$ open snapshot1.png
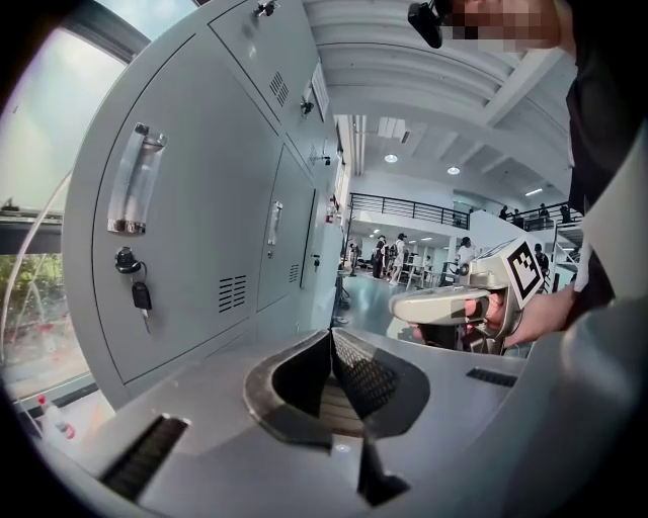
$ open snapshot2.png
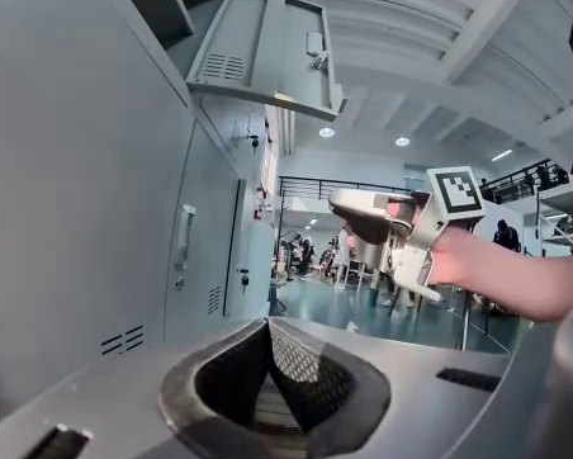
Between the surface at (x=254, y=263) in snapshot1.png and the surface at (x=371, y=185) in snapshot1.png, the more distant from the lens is the surface at (x=371, y=185) in snapshot1.png.
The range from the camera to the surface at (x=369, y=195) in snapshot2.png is 0.232 metres.
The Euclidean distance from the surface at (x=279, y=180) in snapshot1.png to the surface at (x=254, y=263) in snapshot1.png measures 0.209 metres.
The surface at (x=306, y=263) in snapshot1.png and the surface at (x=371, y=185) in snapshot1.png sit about 6.063 metres from each other.
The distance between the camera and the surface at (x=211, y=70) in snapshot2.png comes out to 0.252 metres.
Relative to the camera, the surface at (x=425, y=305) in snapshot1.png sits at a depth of 0.134 metres.
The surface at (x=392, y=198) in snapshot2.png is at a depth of 0.221 metres.
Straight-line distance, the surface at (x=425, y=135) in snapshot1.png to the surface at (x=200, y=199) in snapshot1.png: 5.808 metres.
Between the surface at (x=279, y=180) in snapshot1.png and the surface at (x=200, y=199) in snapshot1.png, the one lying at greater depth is the surface at (x=279, y=180) in snapshot1.png.
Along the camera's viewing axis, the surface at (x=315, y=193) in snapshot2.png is 6.140 metres out.
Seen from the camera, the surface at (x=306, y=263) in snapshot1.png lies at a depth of 0.623 metres.
